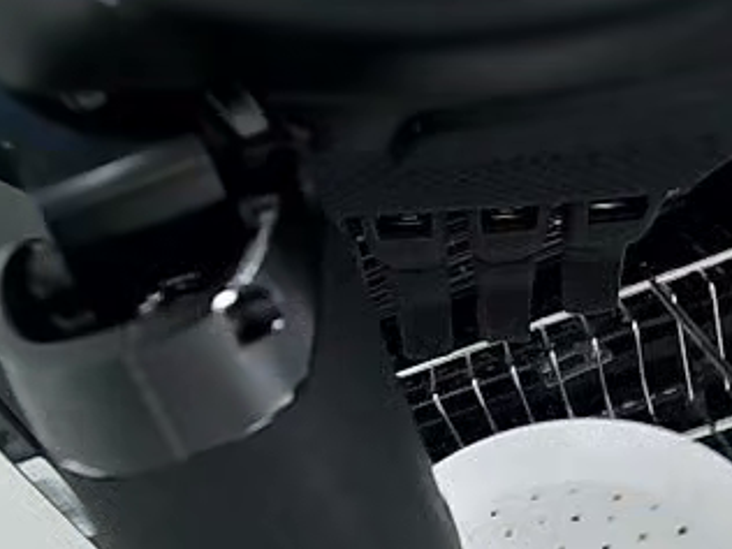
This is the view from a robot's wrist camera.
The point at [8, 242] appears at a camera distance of 0.270 m.
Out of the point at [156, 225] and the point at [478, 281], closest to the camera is the point at [156, 225].
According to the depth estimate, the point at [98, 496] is 0.060 m from the camera.
